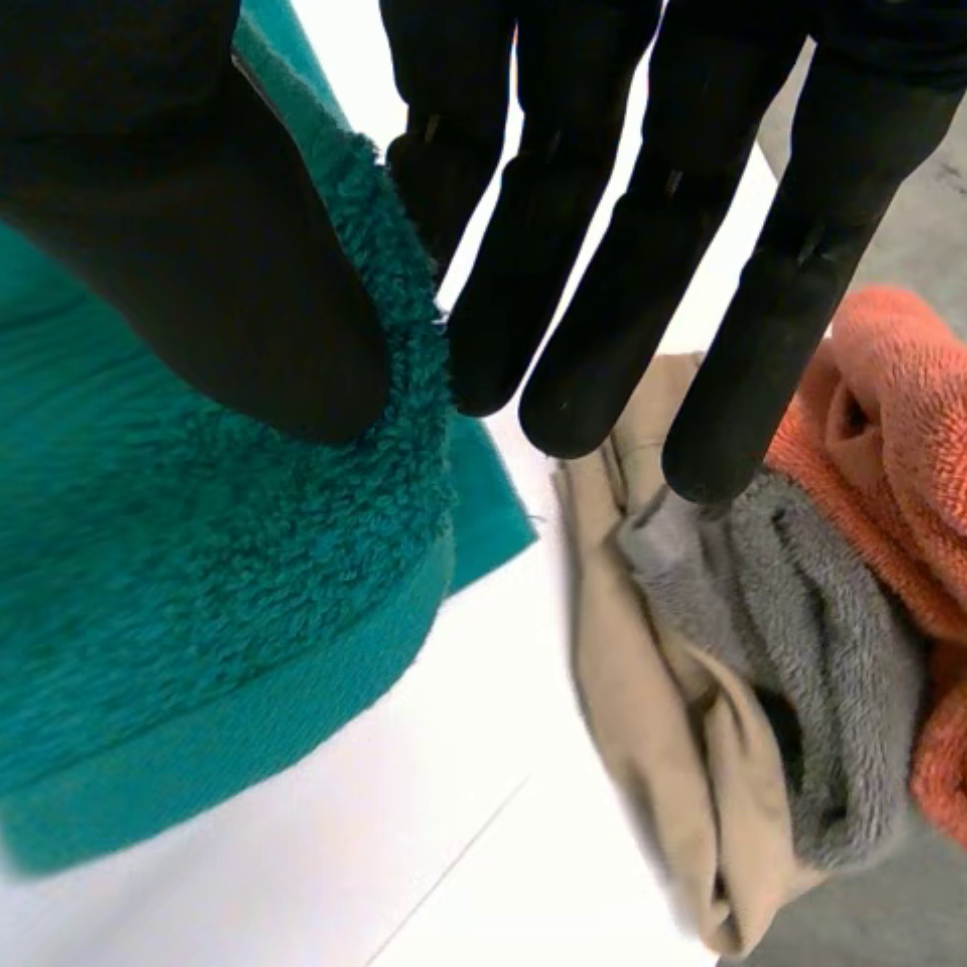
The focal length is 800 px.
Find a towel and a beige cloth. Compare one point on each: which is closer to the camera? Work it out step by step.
Towel: pixel (758, 583), depth ~ 28.3 cm
Beige cloth: pixel (685, 744), depth ~ 31.2 cm
Comparison: 28.3 < 31.2
Closer to the camera: towel
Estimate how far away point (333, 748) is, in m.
0.250
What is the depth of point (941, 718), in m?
0.268
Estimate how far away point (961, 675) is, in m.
0.269
